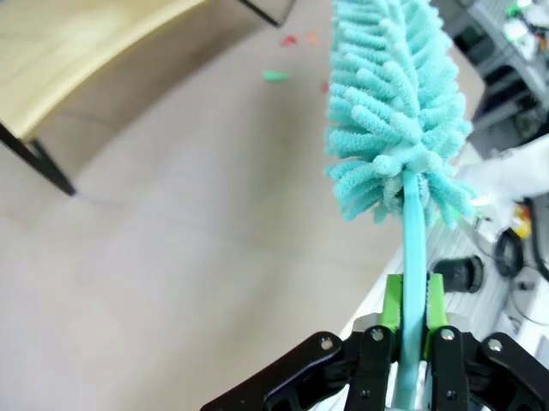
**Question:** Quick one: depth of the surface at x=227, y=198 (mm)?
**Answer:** 398 mm

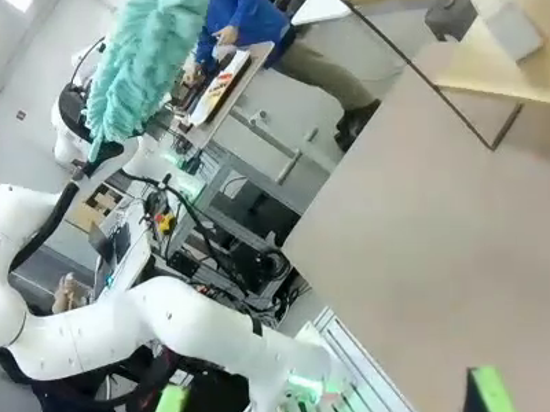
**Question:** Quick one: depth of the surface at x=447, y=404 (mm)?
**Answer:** 548 mm

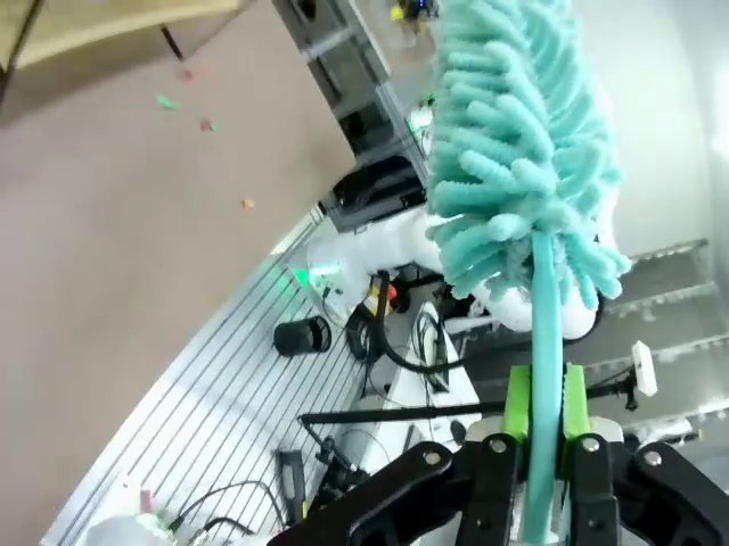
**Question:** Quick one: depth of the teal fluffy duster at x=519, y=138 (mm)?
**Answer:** 141 mm

